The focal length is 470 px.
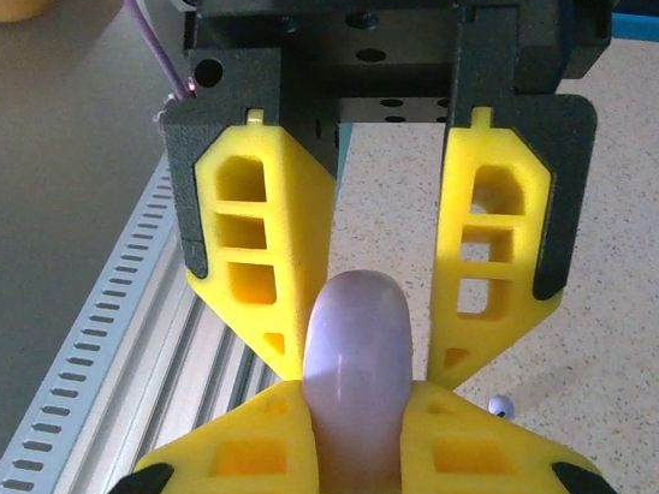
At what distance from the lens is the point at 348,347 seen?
80mm

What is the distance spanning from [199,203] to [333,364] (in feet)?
0.149

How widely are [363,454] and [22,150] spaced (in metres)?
0.500

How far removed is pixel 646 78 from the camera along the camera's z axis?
52.1cm

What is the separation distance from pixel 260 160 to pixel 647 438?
1.087 ft

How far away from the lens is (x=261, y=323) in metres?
0.104

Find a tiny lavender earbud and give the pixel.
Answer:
(499, 406)

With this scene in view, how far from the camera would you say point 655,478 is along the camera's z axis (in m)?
0.284

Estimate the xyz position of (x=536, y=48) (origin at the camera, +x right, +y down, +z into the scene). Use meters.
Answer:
(0.037, -0.035, 0.081)

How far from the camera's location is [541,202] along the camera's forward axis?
8.6cm

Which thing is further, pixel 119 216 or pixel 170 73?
pixel 119 216

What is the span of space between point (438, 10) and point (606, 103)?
514 millimetres

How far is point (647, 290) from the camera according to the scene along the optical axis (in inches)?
14.20

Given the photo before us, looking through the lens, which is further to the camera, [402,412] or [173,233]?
[173,233]

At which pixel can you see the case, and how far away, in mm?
[352, 394], 78 mm

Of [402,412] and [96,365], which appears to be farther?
[96,365]

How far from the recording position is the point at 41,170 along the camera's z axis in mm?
444

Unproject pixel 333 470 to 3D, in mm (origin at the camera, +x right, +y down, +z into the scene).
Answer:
(1, 37, 79)

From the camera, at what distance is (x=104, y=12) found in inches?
23.81
